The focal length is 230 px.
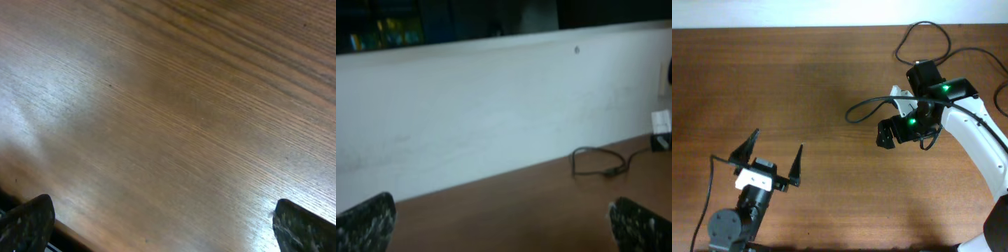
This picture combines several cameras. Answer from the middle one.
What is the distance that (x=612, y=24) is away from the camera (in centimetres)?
86.1

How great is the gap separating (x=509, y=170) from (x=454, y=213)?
221 millimetres

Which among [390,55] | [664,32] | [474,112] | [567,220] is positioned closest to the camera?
[567,220]

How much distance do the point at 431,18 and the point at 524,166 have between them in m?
0.60

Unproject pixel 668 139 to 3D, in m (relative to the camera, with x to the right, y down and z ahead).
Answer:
(0.203, 0.017, 0.274)

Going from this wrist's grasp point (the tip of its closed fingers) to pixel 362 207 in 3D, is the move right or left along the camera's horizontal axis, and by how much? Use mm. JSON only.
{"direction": "left", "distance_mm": 48}

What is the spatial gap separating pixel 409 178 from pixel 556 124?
45.6cm

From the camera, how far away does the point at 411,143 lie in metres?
0.60

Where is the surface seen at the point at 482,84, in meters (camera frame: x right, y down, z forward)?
(-0.059, -0.112, 0.612)

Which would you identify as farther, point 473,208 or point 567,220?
point 473,208

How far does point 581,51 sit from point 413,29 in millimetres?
569

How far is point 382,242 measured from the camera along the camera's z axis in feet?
0.28

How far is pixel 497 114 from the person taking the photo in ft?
2.12

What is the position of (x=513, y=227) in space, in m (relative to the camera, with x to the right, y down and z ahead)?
(0.020, 0.213, 0.474)

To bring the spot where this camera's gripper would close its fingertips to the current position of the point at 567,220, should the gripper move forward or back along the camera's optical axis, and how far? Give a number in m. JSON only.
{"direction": "forward", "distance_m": 0.379}

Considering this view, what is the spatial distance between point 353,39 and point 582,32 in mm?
727

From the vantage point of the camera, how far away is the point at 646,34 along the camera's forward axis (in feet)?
2.39

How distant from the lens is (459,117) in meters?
0.62

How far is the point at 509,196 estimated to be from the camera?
1.893ft

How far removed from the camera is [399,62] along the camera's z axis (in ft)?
1.77

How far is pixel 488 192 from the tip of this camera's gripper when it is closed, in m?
0.54

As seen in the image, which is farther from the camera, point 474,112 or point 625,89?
point 625,89

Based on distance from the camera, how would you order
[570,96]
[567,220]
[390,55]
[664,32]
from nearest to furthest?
[567,220]
[390,55]
[570,96]
[664,32]

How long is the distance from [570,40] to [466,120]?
1.243 ft

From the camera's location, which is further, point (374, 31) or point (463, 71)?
point (374, 31)

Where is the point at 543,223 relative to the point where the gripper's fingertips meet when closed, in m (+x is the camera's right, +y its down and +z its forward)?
(0.081, 0.171, 0.379)

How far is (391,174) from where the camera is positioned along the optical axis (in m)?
0.60
